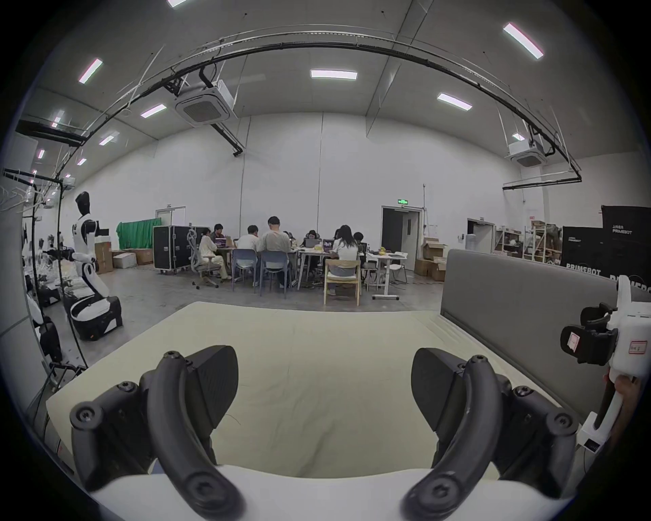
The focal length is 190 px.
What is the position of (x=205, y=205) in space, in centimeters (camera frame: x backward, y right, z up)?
(-575.1, -421.3, 198.2)

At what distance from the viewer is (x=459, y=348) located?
31.87 inches

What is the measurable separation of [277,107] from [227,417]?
295.02 inches

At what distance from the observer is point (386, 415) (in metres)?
0.473

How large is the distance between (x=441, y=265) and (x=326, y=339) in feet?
16.610

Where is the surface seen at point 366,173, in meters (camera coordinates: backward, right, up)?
(-5.807, 1.316, 2.890)

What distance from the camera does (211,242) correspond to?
3517 millimetres

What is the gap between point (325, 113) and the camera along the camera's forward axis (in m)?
5.477

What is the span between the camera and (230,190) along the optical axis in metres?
5.730

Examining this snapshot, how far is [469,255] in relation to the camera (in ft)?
3.400

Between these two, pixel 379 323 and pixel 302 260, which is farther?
pixel 302 260

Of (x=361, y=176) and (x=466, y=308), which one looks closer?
(x=466, y=308)

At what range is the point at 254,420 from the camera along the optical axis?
1.407 ft

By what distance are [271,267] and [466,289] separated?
9.081 ft

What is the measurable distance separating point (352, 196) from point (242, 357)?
5847 mm

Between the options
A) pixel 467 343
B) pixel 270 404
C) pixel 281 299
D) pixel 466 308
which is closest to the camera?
pixel 270 404

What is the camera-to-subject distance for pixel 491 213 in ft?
20.141

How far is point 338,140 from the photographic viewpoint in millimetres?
5632

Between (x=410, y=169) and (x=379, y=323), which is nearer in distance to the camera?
(x=379, y=323)

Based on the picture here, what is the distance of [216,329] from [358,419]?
2.980 feet

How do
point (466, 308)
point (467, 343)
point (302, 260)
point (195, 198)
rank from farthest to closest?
point (195, 198), point (302, 260), point (466, 308), point (467, 343)

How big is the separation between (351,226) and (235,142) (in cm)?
459.2

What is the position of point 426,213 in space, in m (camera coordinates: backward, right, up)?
(-6.035, 3.501, 1.677)
